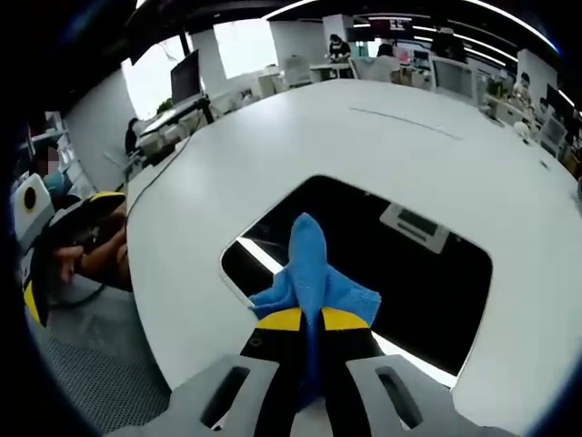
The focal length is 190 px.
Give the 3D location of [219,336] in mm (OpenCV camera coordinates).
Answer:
(-67, 92, 127)

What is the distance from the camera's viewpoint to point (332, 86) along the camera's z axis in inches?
27.79

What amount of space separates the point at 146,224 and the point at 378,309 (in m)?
0.35

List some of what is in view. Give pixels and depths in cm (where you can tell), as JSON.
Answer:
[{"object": "white table", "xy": [273, 155], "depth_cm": 30.2}, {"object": "mirror", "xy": [400, 273]}, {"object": "blue cloth", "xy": [314, 278], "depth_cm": 11.3}]

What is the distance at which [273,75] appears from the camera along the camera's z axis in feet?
10.56

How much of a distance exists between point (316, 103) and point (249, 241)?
1.674ft

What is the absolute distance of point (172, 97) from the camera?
0.70 meters

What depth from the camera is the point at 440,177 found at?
0.676ft

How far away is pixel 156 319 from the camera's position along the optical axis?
139 millimetres

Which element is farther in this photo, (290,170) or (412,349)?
(290,170)

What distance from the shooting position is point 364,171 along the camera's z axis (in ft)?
0.76

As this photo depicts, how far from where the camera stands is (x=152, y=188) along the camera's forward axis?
34.3 centimetres

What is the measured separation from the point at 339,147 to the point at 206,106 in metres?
0.85

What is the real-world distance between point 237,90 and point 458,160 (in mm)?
5286

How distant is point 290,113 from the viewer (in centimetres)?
46.4

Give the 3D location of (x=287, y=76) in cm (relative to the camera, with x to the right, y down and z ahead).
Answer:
(-25.3, -254.8, 264.9)

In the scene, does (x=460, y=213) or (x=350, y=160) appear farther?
(x=350, y=160)

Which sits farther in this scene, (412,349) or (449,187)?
(449,187)
